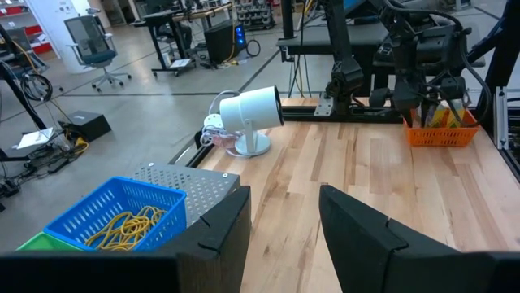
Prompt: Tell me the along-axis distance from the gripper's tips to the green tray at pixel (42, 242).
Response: Ignoring sideways offset, the green tray at pixel (42, 242) is ahead of the fingertips along the gripper's pointing direction by 17.6 centimeters.

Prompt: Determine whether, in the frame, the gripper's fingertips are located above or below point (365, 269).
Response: In the frame, the gripper's fingertips are above point (365, 269).

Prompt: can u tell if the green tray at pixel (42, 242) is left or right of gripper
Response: Horizontally, the green tray at pixel (42, 242) is offset from the gripper to the left.

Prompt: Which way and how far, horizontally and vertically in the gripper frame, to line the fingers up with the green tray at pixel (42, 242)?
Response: To center the green tray at pixel (42, 242) on the tool axis, the gripper moves 29.3 centimeters left and 17.2 centimeters down.

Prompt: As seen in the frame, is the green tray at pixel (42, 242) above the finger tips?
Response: No.

